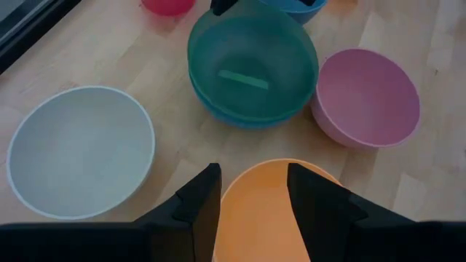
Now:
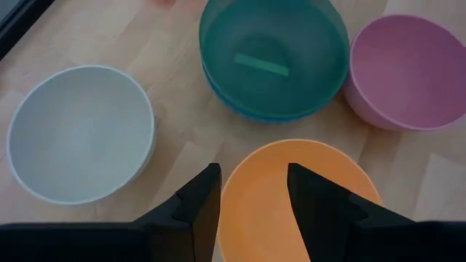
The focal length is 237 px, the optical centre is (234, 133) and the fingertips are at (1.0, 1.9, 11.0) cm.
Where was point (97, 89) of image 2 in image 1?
[99, 108]
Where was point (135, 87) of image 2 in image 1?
[136, 106]
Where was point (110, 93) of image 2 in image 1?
[111, 112]
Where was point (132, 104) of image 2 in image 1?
[133, 123]
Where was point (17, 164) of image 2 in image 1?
[17, 180]
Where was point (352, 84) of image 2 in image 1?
[318, 106]
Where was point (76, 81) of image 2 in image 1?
[79, 101]
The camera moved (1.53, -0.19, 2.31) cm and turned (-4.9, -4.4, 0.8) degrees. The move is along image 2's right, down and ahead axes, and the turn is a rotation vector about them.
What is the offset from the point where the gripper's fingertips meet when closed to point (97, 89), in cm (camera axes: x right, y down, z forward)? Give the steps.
Match in image 1: (99, 108)
Lens distortion: small
Without the rotation = (99, 108) rotated by (4.9, 4.4, -0.8) degrees = (120, 90)
Shift in x = 120 - 97 = 23 px
Pixels from centre = 120 - 234 = -114 px
Depth = (focal length * move right - pixels from centre * move ahead) / shift = (237 * 1.53 - (-114) * 2.31) / 23 = (362.61 - (-263.34)) / 23 = 625.95 / 23 = 27.2 cm
Right of the camera: about -15.9 cm
Down from the camera: about -5.2 cm
From the fingertips = (right, down, depth) - fingertips = (-15.9, -5.2, 27.2) - (1.0, 1.9, 11.0) = (-16.9, -7.1, 16.2) cm
Between the fingers? no
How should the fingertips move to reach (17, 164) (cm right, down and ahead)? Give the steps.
Match in image 1: (17, 180)
Lens distortion: small
Without the rotation = (17, 180) rotated by (4.9, 4.4, -0.8) degrees = (51, 160)
Shift in x = 51 - 17 = 34 px
Pixels from centre = 51 - 234 = -183 px
Depth = (focal length * move right - pixels from centre * move ahead) / shift = (237 * 1.53 - (-183) * 2.31) / 34 = (362.61 - (-422.73)) / 34 = 785.34 / 34 = 23.1 cm
Right of the camera: about -21.5 cm
Down from the camera: about 3.1 cm
From the fingertips = (right, down, depth) - fingertips = (-21.5, 3.1, 23.1) - (1.0, 1.9, 11.0) = (-22.5, 1.2, 12.1) cm
Between the fingers? no
